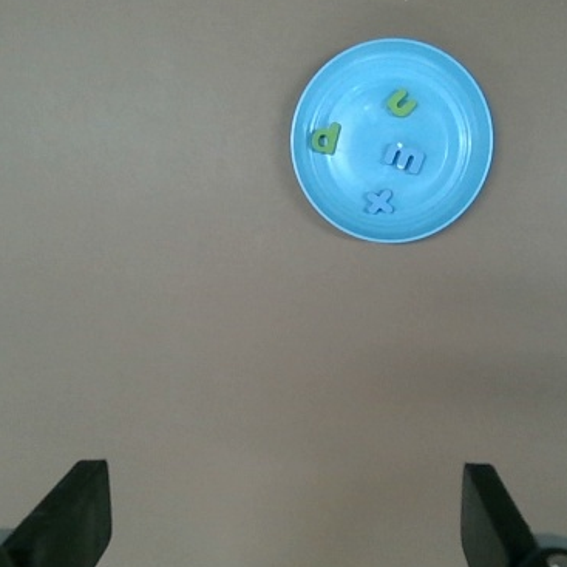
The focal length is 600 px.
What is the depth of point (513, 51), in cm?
60.2
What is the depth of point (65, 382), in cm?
66.2
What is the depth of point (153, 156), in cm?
62.8
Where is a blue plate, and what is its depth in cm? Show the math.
Location: (391, 129)
Endpoints: (391, 39), (391, 241)
Size in the image = 241 − 39 = 202 px
True size ≈ 19.9 cm
Depth = focal length × true size / size in the image = 600 × 19.9 / 202 = 59.1 cm
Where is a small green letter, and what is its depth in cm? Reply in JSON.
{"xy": [326, 136], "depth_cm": 60.9}
